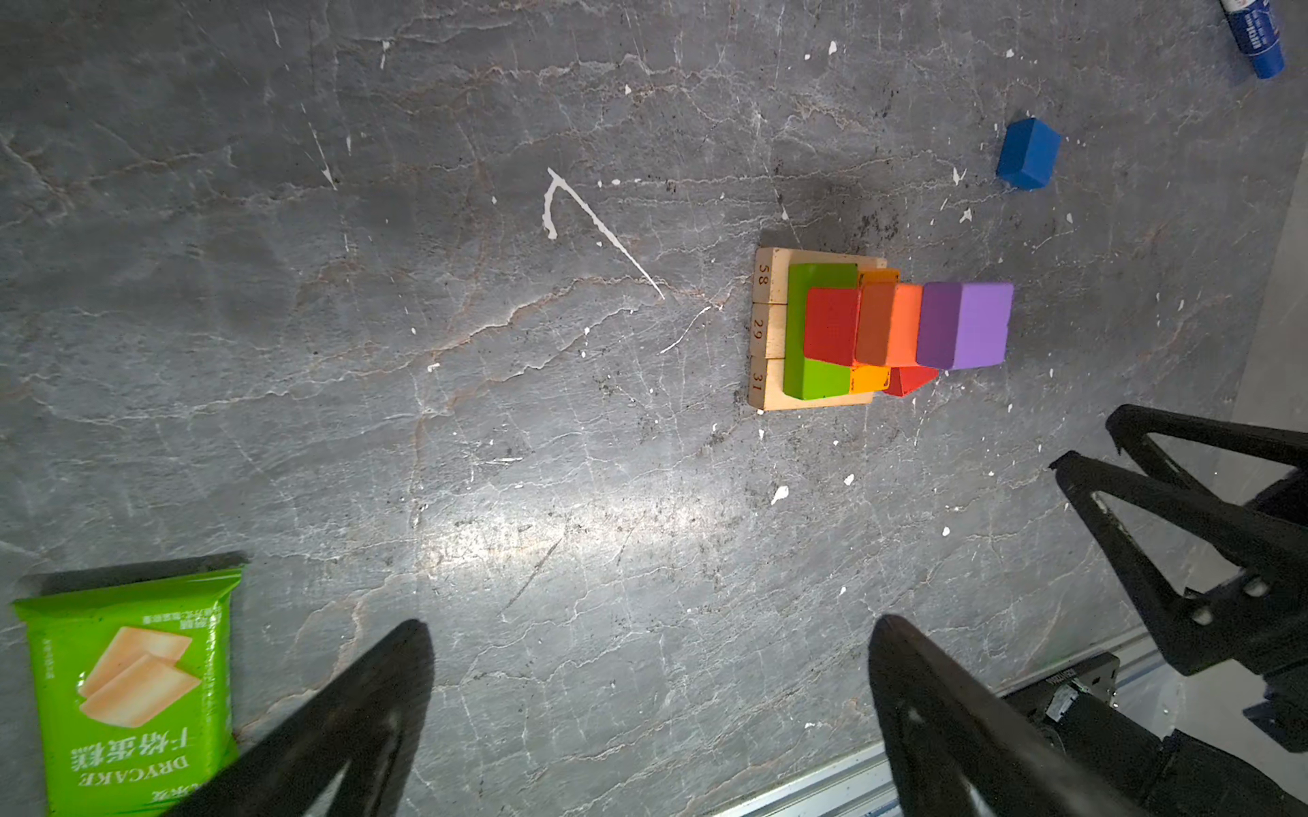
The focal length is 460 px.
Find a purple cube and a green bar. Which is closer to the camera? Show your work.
Purple cube: at (964, 310), depth ~ 16.2 cm
Green bar: at (811, 376), depth ~ 21.7 cm
Comparison: 16.2 < 21.7
Answer: purple cube
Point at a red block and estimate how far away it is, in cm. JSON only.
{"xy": [833, 304], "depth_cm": 19.3}
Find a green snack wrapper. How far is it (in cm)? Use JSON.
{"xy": [129, 648], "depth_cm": 14.7}
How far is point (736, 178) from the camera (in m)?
0.217
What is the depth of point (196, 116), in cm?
14.1
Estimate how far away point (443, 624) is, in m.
0.199
